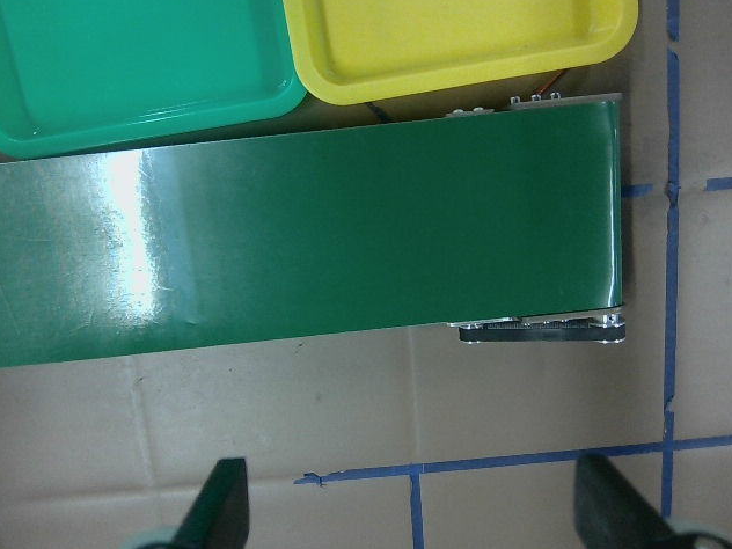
What's the z-distance of the spot at pixel (449,476) from the camera? Reply in plain English. -> 50.3 cm from the camera.
how far away is the spot at pixel (85,61) from the spot at pixel (520,39)
Reply in plain English. -> Estimated: 35.0 cm.
Estimate how far from the lens the spot at pixel (278,34) is. Reply in plain English. -> About 42.2 cm.
So how far away from us is the spot at pixel (85,61) in this picture? Reply in plain English. -> Maybe 42.8 cm.
Camera-wise, the spot at pixel (82,96) or the spot at pixel (588,154), which is closer? Reply in plain English. -> The spot at pixel (588,154) is the nearer one.
Compute the norm of the vector from the spot at pixel (441,136) to the spot at pixel (278,34). Reply in plain English. -> Straight line: 16.1 cm.
The spot at pixel (520,39) is how far from the camera? Reply in plain English. -> The spot at pixel (520,39) sits about 42.7 cm away.
Could you work out the distance between the spot at pixel (588,154) and the spot at pixel (82,96)? Reply in plain English. -> About 39.6 cm apart.
